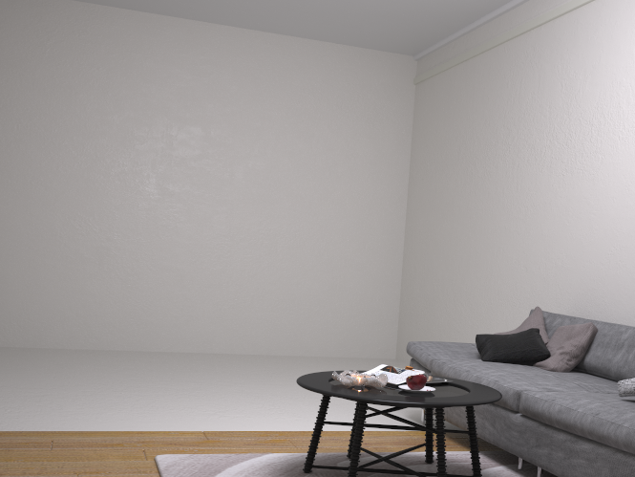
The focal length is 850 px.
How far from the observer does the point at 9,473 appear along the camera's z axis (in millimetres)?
3652

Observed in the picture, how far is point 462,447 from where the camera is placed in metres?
4.63

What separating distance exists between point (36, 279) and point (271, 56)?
3095 mm

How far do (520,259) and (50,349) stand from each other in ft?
14.3

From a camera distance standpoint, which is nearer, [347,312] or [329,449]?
[329,449]

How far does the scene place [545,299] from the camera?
19.8ft

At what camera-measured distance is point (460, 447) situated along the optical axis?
15.2 ft

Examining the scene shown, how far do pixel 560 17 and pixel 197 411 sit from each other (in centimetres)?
381

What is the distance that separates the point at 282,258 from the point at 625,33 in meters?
4.28

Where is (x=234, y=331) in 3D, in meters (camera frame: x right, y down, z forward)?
(-0.82, 0.92, 8.47)

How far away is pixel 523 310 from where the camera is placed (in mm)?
6347

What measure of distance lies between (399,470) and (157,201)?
5042 millimetres

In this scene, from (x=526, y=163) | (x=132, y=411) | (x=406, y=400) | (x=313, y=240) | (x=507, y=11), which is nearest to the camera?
(x=406, y=400)

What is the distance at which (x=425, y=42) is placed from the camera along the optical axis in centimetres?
839

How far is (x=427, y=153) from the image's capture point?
27.9 feet

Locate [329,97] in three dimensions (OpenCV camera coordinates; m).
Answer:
(0.13, -1.44, 8.74)

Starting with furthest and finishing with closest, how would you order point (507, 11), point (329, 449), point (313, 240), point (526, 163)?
point (313, 240)
point (507, 11)
point (526, 163)
point (329, 449)

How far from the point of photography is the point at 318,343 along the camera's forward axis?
8699mm

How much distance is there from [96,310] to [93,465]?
443 cm

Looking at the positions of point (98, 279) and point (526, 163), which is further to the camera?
point (98, 279)

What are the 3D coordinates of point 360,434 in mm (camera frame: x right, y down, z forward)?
(181, 826, 3543)

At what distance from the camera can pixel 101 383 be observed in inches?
244

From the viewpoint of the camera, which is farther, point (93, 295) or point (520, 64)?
point (93, 295)
